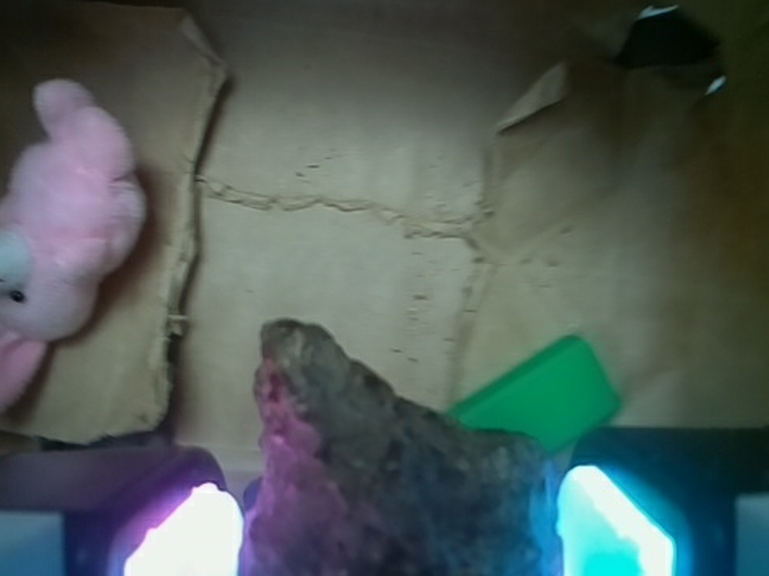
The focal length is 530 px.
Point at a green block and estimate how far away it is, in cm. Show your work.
Position in the image: (554, 396)
Edges: (514, 370), (563, 448)
Apparent size = √((563 − 514)² + (448 − 370)²) = 92 px
Real size ≈ 3.5 cm
Distance = focal length × real size ÷ apparent size = 530 × 3.5 ÷ 92 = 20.2 cm
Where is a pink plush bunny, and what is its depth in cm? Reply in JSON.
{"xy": [70, 214], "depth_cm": 16.6}
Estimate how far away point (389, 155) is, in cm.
19.9
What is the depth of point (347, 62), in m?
0.20
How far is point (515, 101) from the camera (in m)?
0.20
